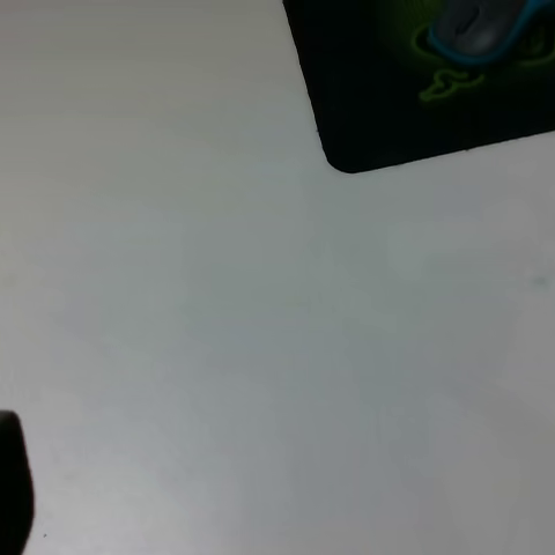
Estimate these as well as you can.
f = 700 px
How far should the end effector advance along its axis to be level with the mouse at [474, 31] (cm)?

40.1 centimetres forward.

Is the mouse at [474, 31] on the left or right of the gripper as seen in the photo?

Should be right.

